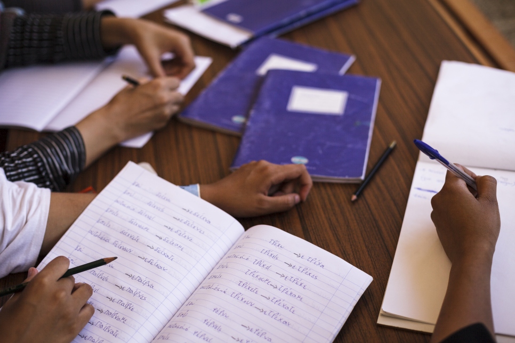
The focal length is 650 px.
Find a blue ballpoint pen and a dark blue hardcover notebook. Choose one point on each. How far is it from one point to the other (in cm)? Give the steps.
Blue ballpoint pen: at (445, 163), depth ≈ 75.5 cm
Dark blue hardcover notebook: at (249, 77), depth ≈ 106.1 cm
Gap across the image ≈ 27.4 cm
Depth gap = 106.1 - 75.5 = 30.6 cm
Distance = √(gap across the image² + depth gap²) = √(27.4² + 30.6²) = 41.1 cm
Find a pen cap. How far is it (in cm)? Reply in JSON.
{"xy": [429, 151], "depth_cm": 76.2}
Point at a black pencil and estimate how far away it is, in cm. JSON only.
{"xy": [373, 171], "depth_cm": 87.3}
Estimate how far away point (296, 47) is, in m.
1.116
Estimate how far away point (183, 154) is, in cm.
95.0
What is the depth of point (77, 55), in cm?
113.2
